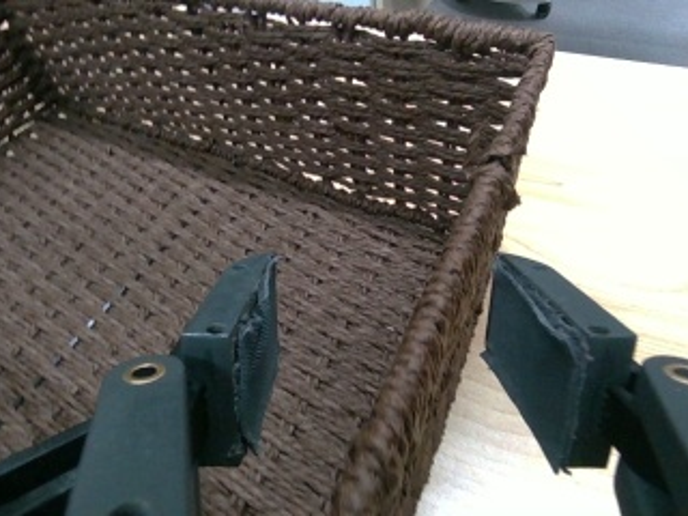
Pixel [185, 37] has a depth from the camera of 269 millimetres.
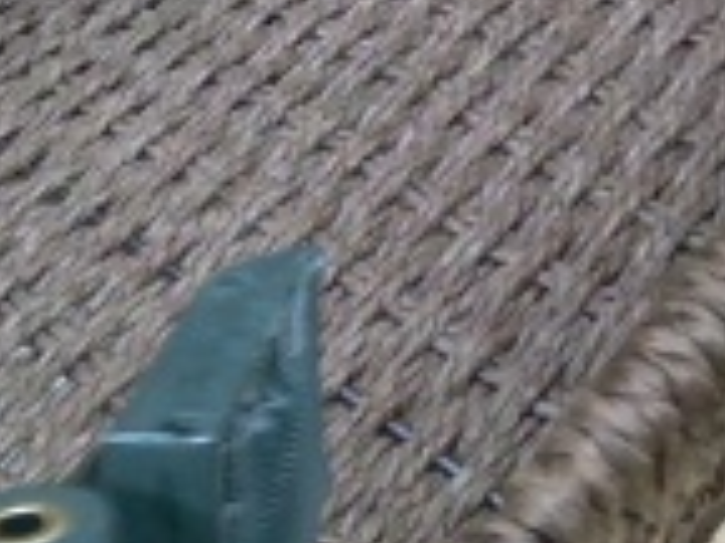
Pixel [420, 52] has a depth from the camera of 246 millimetres.
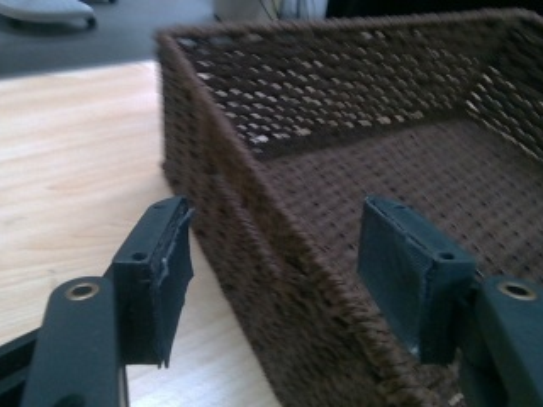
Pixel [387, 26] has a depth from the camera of 326 millimetres.
